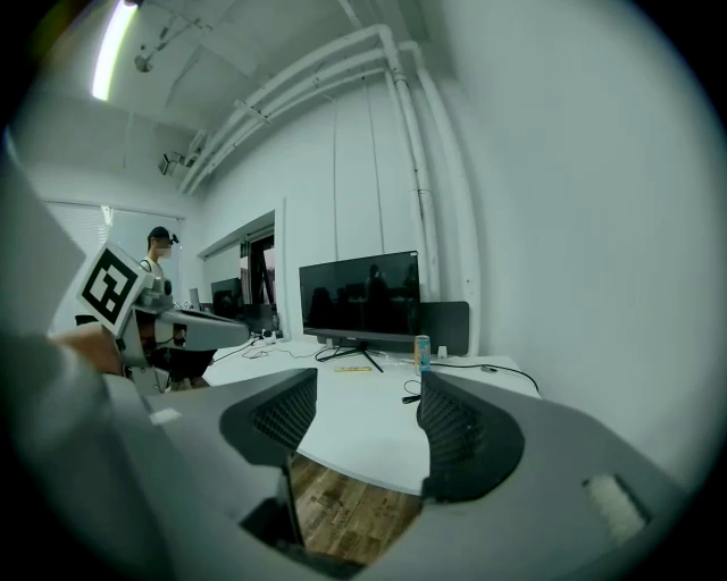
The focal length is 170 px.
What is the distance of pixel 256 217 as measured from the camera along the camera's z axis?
1340 millimetres

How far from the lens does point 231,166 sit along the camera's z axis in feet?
5.438

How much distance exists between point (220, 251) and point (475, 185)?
111.96 inches

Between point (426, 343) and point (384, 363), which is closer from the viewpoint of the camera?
point (426, 343)

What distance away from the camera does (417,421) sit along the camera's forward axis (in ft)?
1.170

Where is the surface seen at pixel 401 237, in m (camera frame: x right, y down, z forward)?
(0.185, -0.260, 0.869)

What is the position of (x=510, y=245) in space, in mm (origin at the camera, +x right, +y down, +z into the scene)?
(664, -191, 641)

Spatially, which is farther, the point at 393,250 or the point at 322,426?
the point at 393,250

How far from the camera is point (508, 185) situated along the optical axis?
0.614 m

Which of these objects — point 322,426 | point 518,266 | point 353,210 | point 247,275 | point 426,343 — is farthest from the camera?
point 247,275

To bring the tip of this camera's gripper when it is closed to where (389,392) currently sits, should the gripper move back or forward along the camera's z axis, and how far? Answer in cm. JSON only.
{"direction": "forward", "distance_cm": 39.5}

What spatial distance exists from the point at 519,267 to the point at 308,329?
108.2cm

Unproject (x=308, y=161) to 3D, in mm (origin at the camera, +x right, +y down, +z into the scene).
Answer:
(-441, -962, 1105)

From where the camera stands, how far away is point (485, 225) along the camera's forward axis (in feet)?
2.239

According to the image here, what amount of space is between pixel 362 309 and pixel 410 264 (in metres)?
0.270

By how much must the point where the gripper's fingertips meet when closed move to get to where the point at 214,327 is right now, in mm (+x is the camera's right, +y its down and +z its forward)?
(-146, -12, 31)

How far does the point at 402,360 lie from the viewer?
27.88 inches

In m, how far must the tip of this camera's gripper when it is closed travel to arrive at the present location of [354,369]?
0.626

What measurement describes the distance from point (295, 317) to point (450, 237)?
1.103 meters

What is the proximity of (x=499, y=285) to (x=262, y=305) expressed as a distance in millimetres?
1487

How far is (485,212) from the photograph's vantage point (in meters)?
0.677

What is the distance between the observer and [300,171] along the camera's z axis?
3.736 feet

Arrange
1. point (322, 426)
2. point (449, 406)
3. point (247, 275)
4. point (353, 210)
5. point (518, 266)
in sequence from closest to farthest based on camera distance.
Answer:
1. point (449, 406)
2. point (322, 426)
3. point (518, 266)
4. point (353, 210)
5. point (247, 275)

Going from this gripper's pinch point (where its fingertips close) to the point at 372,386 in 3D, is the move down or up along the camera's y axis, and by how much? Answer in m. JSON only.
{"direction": "down", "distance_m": 0.287}

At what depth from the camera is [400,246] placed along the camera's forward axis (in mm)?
875

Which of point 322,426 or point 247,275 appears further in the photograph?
point 247,275

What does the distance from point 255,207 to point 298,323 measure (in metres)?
1.186
